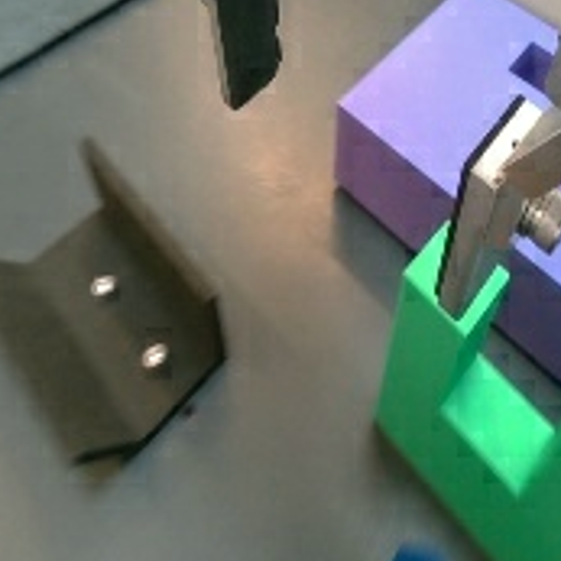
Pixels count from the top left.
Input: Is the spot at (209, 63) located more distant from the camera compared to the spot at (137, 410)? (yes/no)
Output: Yes
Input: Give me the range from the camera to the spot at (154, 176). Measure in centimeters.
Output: 36
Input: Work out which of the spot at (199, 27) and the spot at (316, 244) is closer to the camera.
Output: spot at (316, 244)
